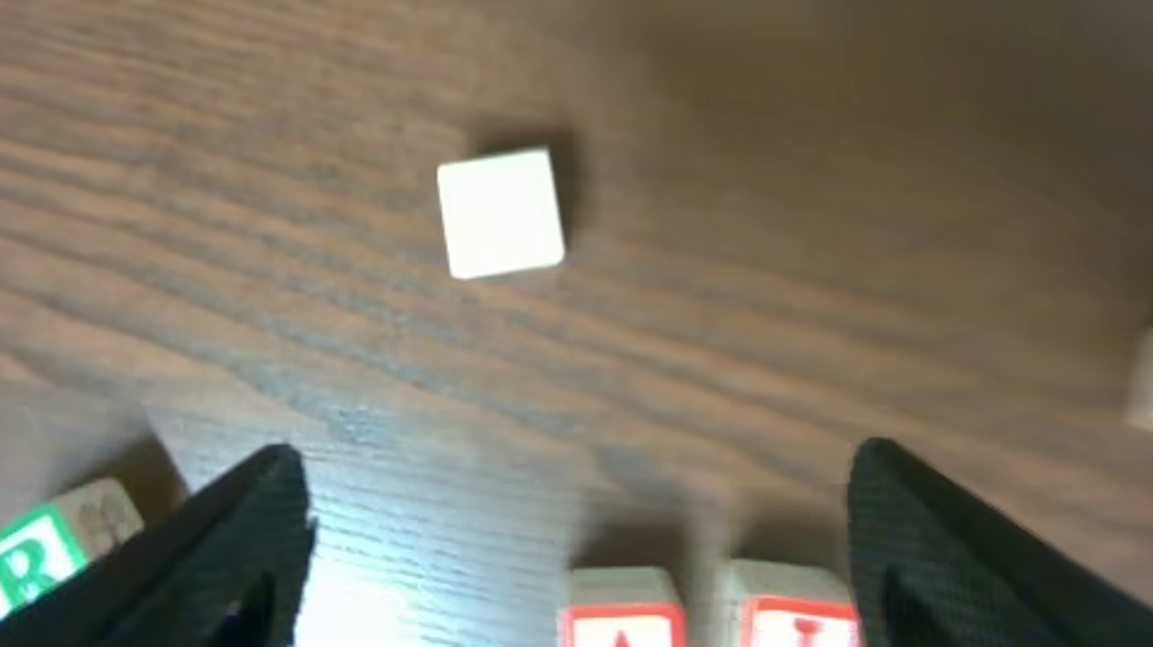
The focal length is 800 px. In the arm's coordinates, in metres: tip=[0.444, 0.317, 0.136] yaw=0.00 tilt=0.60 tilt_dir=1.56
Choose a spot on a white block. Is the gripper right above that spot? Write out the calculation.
White block: pixel (787, 609)
Spot straight below the gripper: (563, 413)
Gap right in the image ~ 0.058 m
Gap up in the image ~ -0.046 m
Image right, in the arm's axes = (cos(yaw), sin(yaw)) = (cos(0.00), sin(0.00)) = (1.000, 0.000)
Image up, in the arm's axes = (-sin(yaw), cos(yaw)) = (0.000, 1.000)
Move = gap right * image right + gap up * image up = 0.058 * (1.000, 0.000) + (-0.046) * (0.000, 1.000) = (0.058, -0.046) m
Target = tip + move = (0.444, 0.317) + (0.058, -0.046) = (0.502, 0.271) m
Length of the move = sqrt(0.058**2 + (-0.046)**2) = 0.074 m
Lined up (within 0.02 m)? 0.074 >= 0.02, so no
